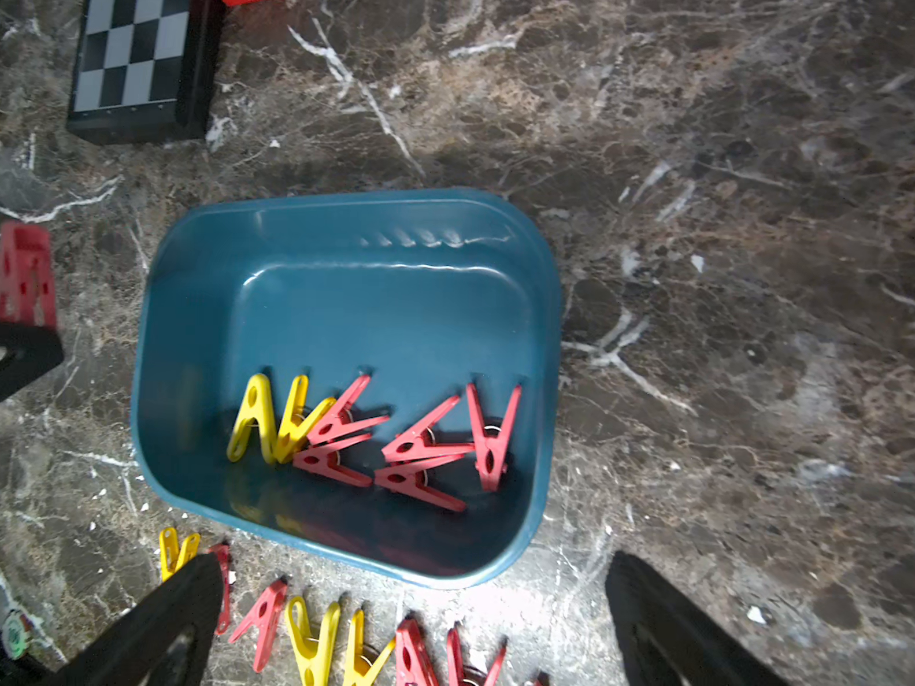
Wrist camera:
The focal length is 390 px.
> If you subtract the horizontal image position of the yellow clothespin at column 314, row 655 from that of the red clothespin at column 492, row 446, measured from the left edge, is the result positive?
yes
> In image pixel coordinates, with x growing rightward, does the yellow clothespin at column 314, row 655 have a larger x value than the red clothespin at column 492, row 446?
no
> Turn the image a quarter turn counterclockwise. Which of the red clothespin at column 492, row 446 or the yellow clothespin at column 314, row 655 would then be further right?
the yellow clothespin
